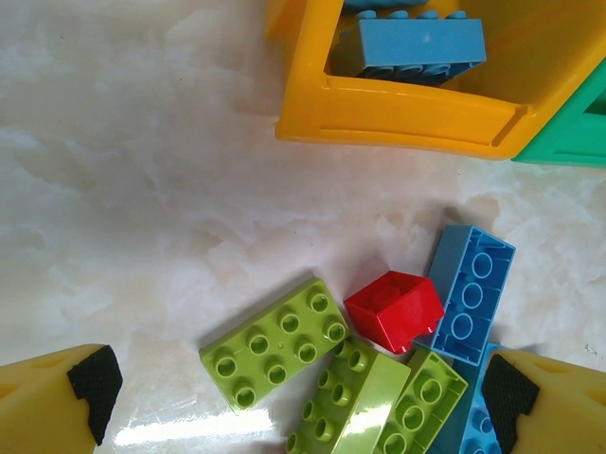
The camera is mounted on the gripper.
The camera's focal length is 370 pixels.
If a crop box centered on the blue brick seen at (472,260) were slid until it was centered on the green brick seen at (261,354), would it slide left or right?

left

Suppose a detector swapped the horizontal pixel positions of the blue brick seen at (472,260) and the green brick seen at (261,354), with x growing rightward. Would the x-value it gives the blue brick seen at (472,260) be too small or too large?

too small

